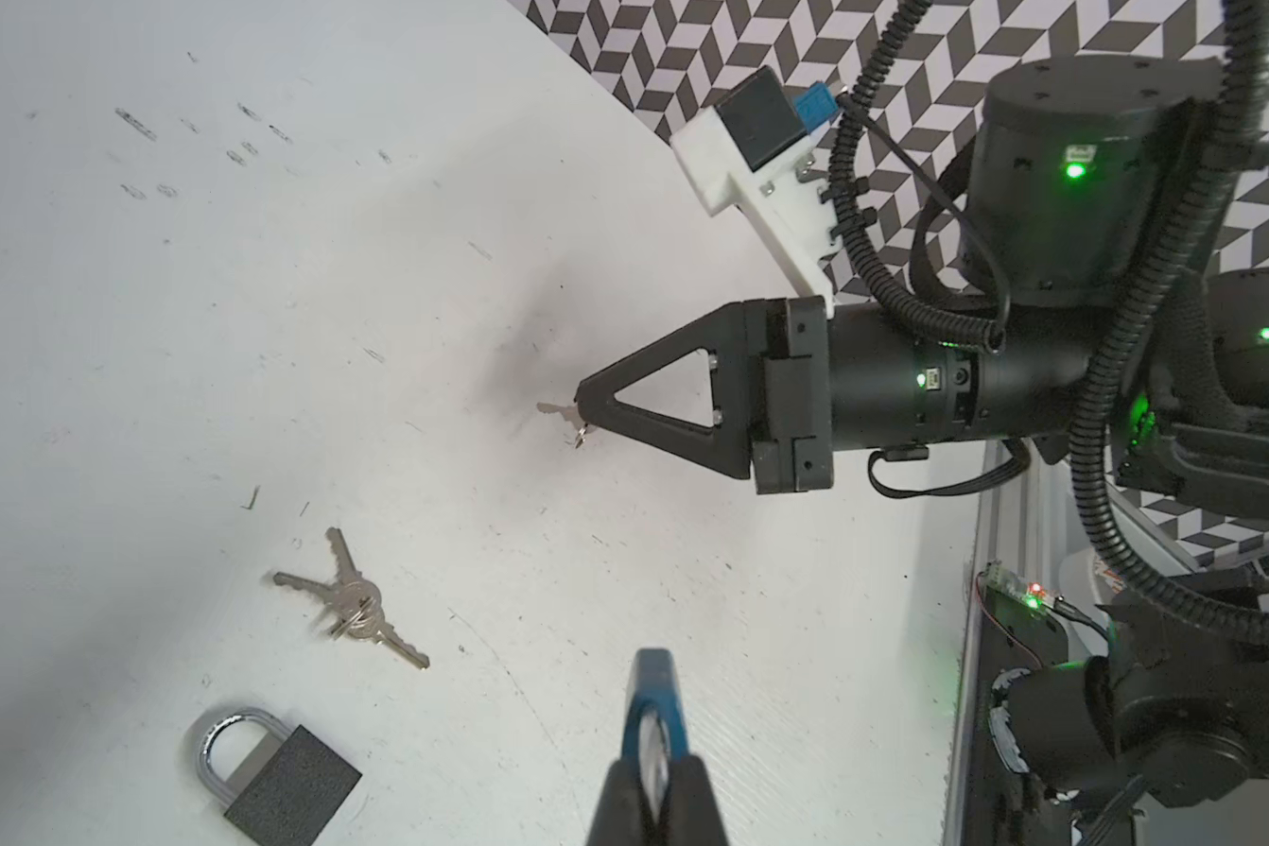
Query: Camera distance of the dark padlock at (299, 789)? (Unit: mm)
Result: 214 millimetres
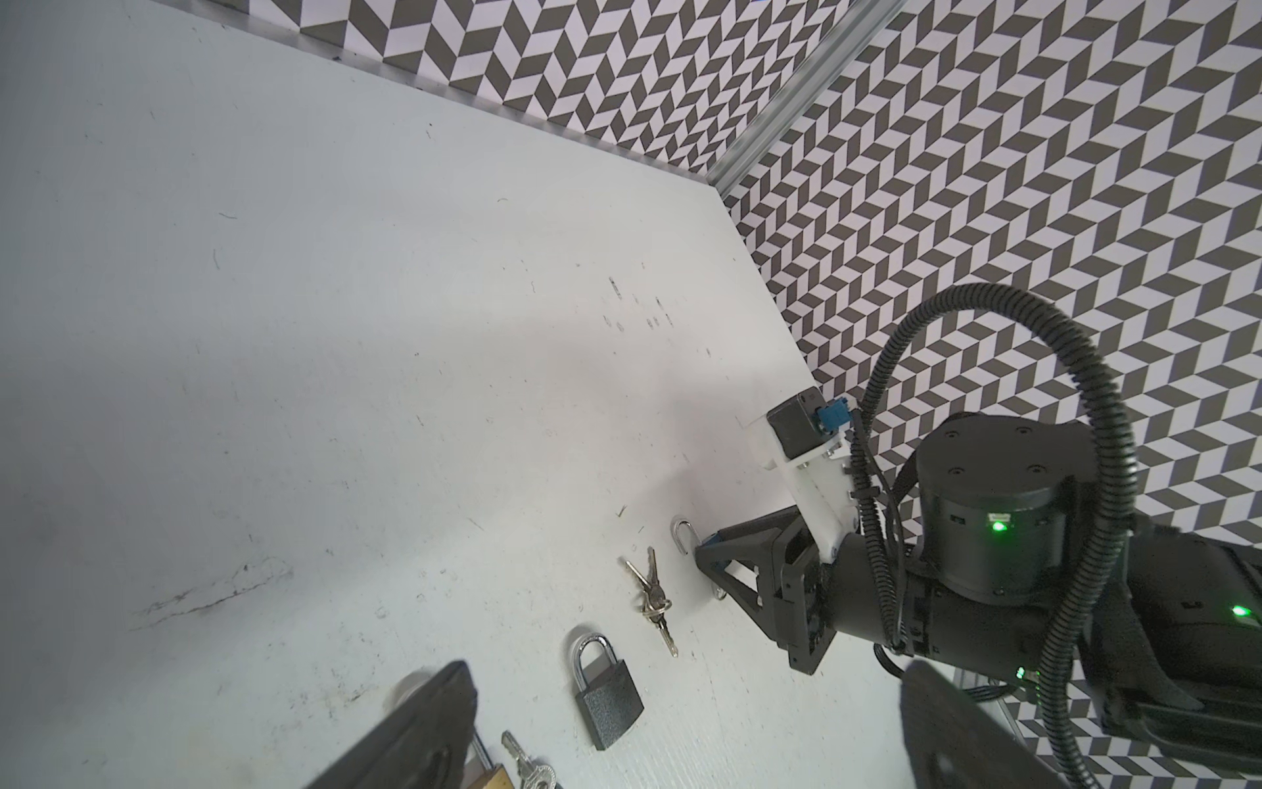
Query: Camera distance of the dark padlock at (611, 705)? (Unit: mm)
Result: 238 millimetres
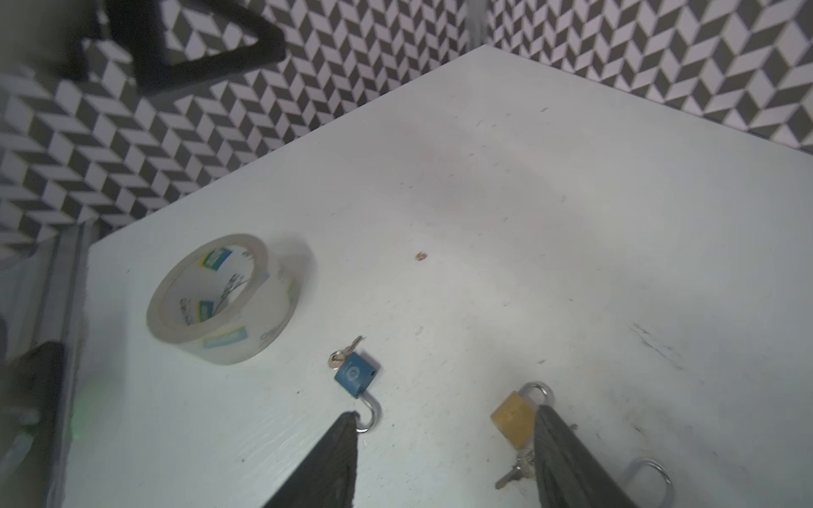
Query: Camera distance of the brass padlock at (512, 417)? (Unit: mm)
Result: 189 millimetres
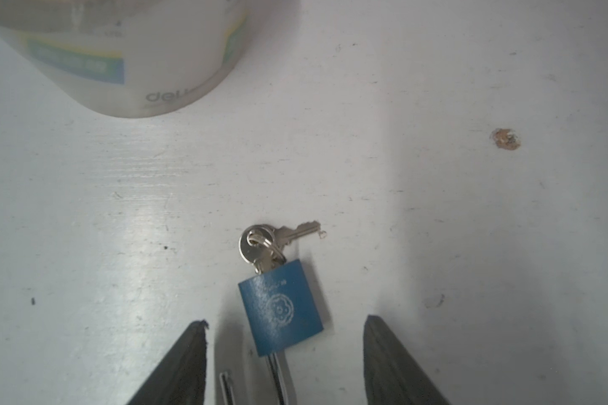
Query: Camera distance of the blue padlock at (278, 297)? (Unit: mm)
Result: 100 millimetres
